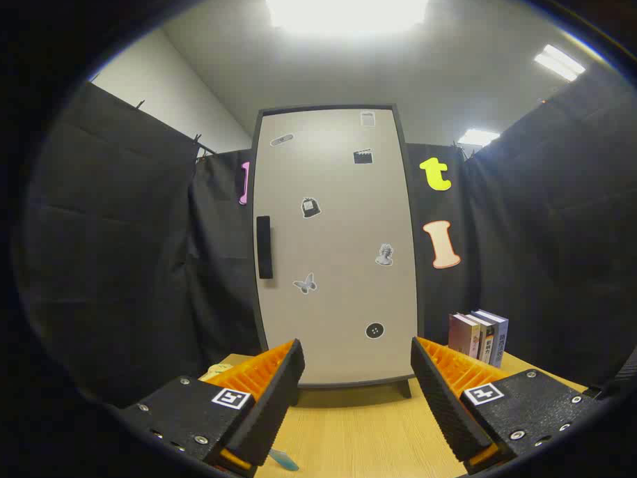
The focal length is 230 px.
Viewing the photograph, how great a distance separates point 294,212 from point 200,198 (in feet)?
3.37

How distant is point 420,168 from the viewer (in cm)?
122.3

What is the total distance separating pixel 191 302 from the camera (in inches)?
43.20

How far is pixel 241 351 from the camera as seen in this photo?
1039mm

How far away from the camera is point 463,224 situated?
3.536 feet

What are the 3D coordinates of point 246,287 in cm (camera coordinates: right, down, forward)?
(-37.3, 27.2, 109.1)

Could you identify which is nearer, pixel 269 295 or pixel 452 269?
pixel 269 295

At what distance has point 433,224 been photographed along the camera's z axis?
3.729ft

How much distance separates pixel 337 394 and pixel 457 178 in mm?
1372

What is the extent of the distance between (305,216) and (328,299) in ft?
0.64

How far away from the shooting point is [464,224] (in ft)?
3.53

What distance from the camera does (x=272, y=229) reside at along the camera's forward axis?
1.498ft

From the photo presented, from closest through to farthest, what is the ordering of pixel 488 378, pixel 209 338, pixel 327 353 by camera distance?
pixel 488 378 < pixel 327 353 < pixel 209 338

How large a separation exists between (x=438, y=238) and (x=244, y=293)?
1077mm

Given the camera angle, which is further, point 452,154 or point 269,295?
point 452,154

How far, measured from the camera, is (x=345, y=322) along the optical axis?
16.78 inches

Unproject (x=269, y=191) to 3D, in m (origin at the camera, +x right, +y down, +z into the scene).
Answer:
(-0.107, -0.115, 0.467)

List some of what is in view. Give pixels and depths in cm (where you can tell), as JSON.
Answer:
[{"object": "cabinet", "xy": [335, 251], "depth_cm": 44.4}, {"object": "dark handle", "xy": [264, 247], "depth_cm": 43.7}, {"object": "tabletop", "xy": [360, 432]}]
